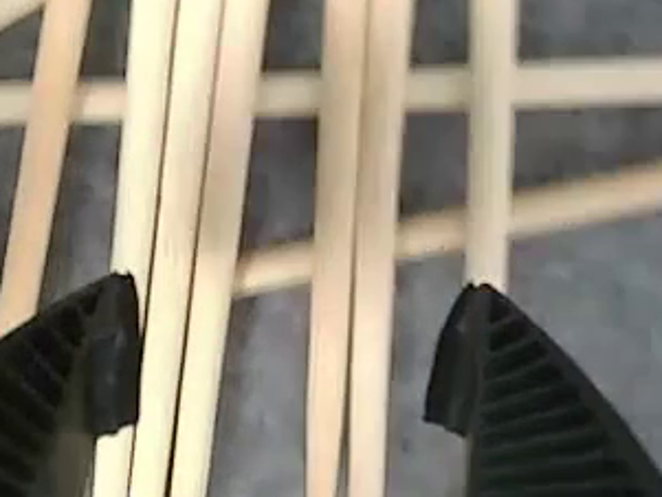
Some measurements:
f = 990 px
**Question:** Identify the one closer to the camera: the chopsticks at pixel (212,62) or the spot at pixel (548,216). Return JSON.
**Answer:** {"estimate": "chopsticks at pixel (212,62)"}

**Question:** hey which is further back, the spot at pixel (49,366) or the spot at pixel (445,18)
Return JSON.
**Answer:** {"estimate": "spot at pixel (445,18)"}

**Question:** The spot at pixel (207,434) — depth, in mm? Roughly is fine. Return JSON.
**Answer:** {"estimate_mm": 158}

